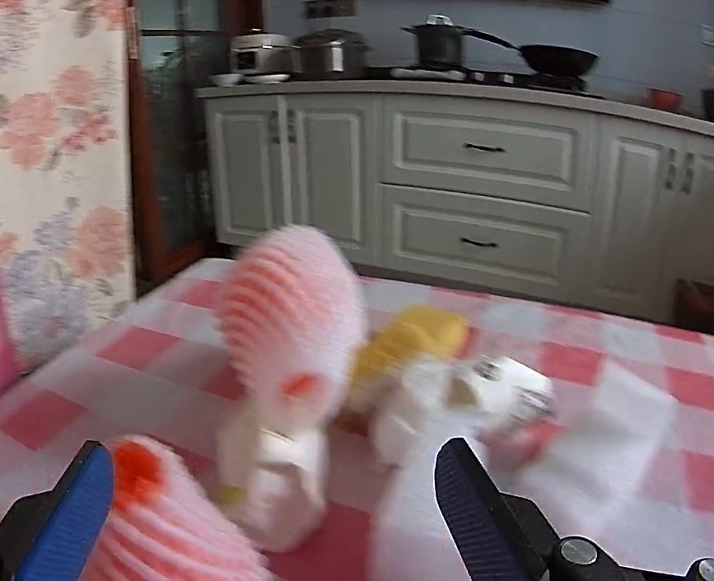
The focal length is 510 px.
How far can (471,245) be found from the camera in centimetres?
174.5

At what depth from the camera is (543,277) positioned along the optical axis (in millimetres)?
1675

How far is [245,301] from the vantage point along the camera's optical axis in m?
0.259

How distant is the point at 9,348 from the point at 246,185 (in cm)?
173.2

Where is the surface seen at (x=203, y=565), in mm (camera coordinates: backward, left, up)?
(-147, 49, -92)

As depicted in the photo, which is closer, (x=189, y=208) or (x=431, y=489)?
(x=431, y=489)

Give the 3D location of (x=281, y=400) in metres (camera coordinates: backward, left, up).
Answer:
(-0.234, 0.035, -0.052)

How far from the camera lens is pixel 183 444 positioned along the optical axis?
0.293 m

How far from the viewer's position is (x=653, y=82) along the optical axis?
166.3 centimetres

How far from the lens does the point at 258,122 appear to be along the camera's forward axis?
1890 mm

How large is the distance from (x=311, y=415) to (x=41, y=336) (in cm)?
60.2

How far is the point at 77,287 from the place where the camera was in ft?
2.311

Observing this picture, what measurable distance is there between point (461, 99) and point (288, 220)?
2.751 ft

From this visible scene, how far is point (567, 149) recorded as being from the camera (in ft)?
4.891

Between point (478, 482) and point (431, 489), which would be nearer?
point (478, 482)

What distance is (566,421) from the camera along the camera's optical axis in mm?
319

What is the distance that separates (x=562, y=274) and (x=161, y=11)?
75.59 inches

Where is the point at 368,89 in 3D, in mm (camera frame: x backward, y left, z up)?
(-1680, -57, 698)

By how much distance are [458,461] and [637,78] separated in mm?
2133

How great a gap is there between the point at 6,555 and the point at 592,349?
1.413ft

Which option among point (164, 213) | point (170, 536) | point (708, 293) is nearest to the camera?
point (170, 536)

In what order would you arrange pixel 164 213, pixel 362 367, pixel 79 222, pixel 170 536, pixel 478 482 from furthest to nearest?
pixel 164 213 → pixel 79 222 → pixel 362 367 → pixel 170 536 → pixel 478 482
